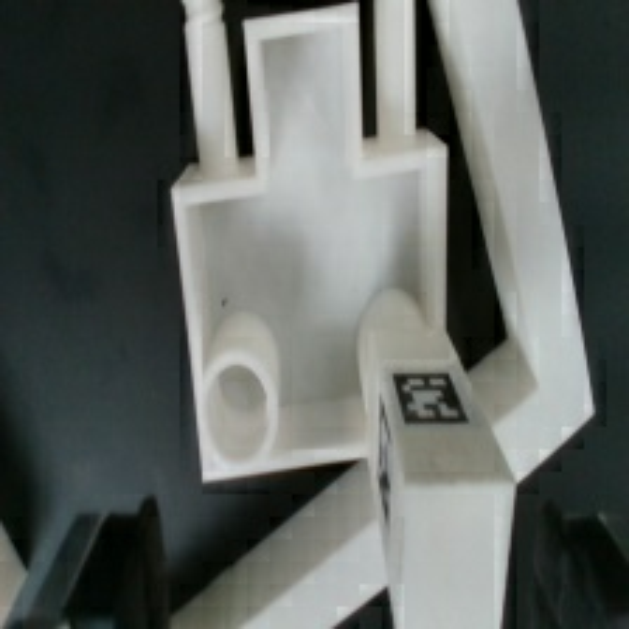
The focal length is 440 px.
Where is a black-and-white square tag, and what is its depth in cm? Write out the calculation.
Location: (425, 397)
Endpoints: (400, 398), (459, 398)
Size in the image = 459 - 400 = 59 px
Physical size ≈ 1.9 cm
Distance from the camera = focal length · physical size / size in the image = 440 · 1.9 / 59 = 14.2 cm
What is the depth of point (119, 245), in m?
0.192
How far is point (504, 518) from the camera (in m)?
0.123
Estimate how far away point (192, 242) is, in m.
0.172
